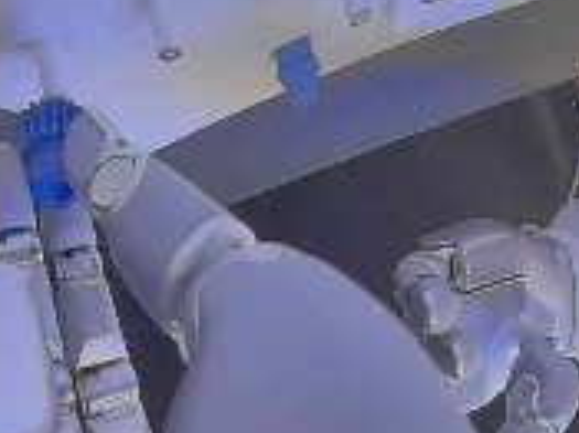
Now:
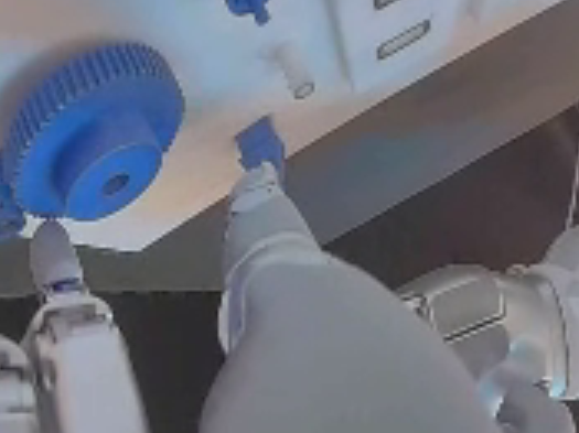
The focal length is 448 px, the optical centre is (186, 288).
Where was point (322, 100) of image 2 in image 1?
[368, 29]
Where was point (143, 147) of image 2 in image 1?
moved
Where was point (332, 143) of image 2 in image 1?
[352, 73]
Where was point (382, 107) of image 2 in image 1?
[404, 47]
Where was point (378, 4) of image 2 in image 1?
out of view
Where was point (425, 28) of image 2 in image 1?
out of view
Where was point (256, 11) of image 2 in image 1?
out of view
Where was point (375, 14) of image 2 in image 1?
out of view
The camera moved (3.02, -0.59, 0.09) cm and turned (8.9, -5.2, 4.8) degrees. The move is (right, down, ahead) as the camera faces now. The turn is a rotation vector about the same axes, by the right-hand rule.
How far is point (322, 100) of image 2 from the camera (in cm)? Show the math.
In image 1: (368, 29)
Lens distortion: too large to triangulate
Depth ≈ 20.3 cm
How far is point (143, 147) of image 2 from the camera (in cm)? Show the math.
In image 1: it moved, so can't triangulate
Depth ≈ 13.0 cm
